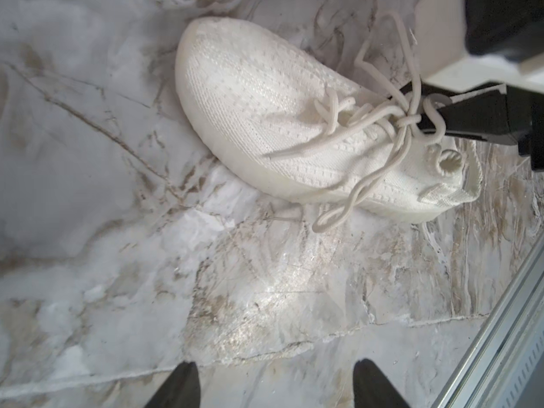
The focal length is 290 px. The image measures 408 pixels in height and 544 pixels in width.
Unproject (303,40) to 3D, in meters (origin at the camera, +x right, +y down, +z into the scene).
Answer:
(0.024, -0.116, 0.224)

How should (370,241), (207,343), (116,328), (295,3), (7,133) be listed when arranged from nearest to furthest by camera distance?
(7,133) < (116,328) < (207,343) < (295,3) < (370,241)

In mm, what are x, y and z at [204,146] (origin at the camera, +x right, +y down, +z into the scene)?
(-44, -35, 193)

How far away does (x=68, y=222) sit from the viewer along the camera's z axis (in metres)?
0.162

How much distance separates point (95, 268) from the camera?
167 mm

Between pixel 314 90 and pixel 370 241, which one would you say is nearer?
pixel 314 90

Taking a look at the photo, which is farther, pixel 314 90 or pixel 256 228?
pixel 256 228

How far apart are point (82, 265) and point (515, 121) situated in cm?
24.1

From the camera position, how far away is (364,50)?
0.248m

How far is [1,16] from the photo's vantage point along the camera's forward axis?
149 mm

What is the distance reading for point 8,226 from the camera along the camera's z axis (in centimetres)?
15.0

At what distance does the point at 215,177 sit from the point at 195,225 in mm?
32

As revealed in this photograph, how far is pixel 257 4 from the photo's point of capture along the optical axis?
8.17 inches

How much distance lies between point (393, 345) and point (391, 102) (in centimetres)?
20.8

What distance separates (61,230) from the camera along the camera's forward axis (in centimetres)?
16.0

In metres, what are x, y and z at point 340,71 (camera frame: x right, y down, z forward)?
(0.056, -0.101, 0.240)

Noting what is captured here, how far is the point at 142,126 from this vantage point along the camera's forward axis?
17.7cm

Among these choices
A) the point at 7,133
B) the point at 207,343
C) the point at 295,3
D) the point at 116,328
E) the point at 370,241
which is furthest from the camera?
the point at 370,241

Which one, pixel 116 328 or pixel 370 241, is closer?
pixel 116 328

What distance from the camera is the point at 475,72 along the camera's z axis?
96 mm

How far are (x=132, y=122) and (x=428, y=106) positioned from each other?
0.178 meters

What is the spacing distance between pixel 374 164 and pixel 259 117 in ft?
0.275

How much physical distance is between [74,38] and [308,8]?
159mm
